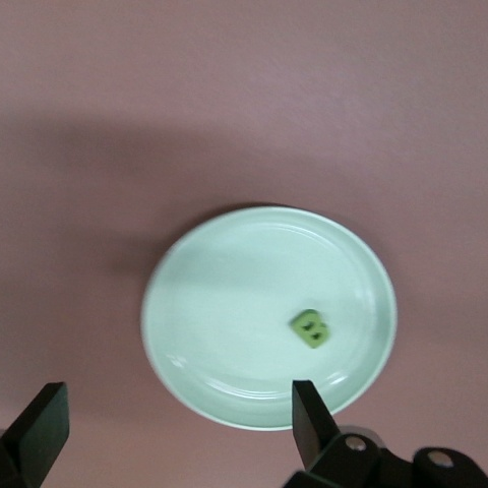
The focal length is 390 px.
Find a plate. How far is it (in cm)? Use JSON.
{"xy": [214, 305], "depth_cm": 33.0}
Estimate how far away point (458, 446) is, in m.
0.364
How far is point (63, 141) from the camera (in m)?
0.298
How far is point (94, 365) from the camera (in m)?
0.357
